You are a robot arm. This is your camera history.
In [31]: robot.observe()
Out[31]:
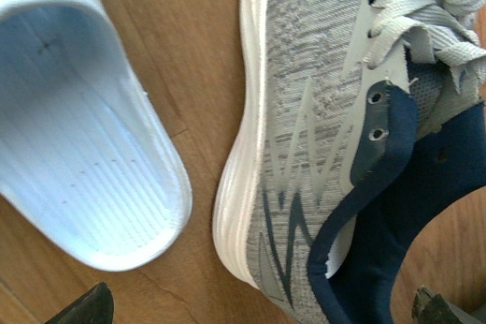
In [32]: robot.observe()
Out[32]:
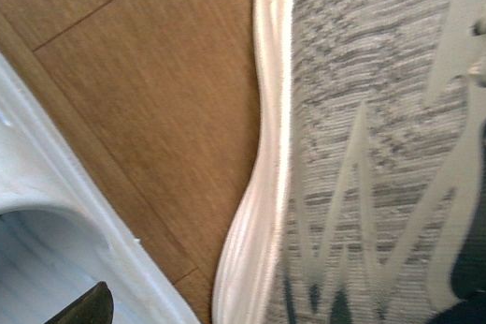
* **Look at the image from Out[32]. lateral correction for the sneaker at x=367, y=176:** right
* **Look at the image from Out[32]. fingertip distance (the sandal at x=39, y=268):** 3.3in
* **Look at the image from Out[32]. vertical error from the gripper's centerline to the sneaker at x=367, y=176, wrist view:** up by 1.3in
